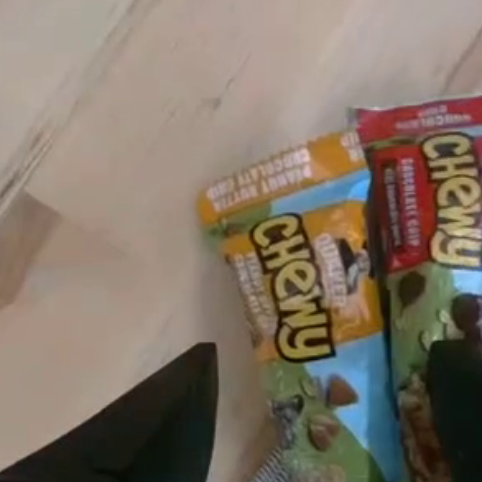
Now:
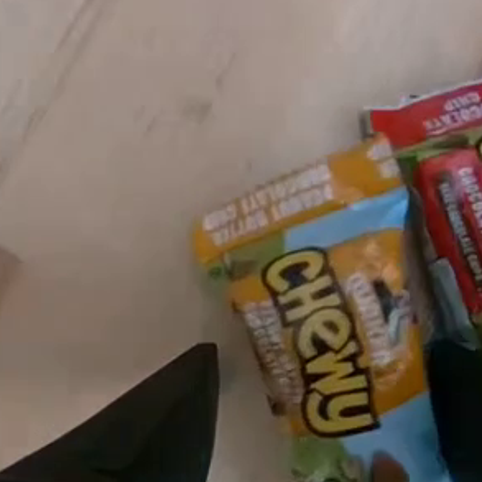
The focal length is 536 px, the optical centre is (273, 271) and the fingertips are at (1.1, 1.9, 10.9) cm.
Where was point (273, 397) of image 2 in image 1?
[254, 331]
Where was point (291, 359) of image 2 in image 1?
[269, 299]
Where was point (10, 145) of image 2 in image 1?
[59, 121]
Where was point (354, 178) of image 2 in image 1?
[328, 161]
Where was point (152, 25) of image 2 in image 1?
[179, 35]
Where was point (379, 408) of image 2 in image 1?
[335, 340]
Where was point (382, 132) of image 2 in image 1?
[357, 125]
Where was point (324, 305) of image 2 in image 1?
[297, 257]
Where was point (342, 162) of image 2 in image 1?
[320, 147]
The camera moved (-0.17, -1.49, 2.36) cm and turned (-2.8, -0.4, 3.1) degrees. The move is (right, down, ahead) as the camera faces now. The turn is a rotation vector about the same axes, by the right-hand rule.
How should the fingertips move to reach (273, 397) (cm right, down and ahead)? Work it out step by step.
Match in image 1: (254, 331)
Lens distortion: small
Corrected for the turn = (254, 331) rotated by (2.8, 0.4, -3.1) degrees = (260, 305)
Shift in y = 305 - 397 = -92 px
Pixels from centre = 305 - 271 = 34 px
Depth = (focal length * move down - pixels from centre * move ahead) / shift = (536 * (-1.49) - 34 * 2.36) / (-92) = (-798.64 - 80.24) / (-92) = -878.88 / (-92) = 9.6 cm
Right of the camera = (x - centre x) * depth / focal length = (273 - 273) * 9.6 / 536 = 0.0 cm
Down from the camera = (y - centre y) * depth / focal length = (397 - 271) * 9.6 / 536 = 2.3 cm
From the fingertips = (right, down, depth) - fingertips = (0.0, 2.3, 9.6) - (1.1, 1.9, 10.9) = (-1.1, 0.4, -1.3) cm
If I closed now, would that point be between the fingertips? yes
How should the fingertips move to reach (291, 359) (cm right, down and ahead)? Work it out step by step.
Match in image 1: (269, 299)
Lens distortion: small
Corrected for the turn = (269, 299) rotated by (2.8, 0.4, -3.1) degrees = (274, 273)
Shift in y = 273 - 359 = -86 px
Pixels from centre = 273 - 271 = 2 px
Depth = (focal length * move down - pixels from centre * move ahead) / shift = (536 * (-1.49) - 2 * 2.36) / (-86) = (-798.64 - 4.72) / (-86) = -803.36 / (-86) = 9.3 cm
Right of the camera = (x - centre x) * depth / focal length = (291 - 273) * 9.3 / 536 = 0.3 cm
Down from the camera = (y - centre y) * depth / focal length = (359 - 271) * 9.3 / 536 = 1.5 cm
From the fingertips = (right, down, depth) - fingertips = (0.3, 1.5, 9.3) - (1.1, 1.9, 10.9) = (-0.8, -0.4, -1.6) cm
If I closed now, would that point be between the fingertips? yes
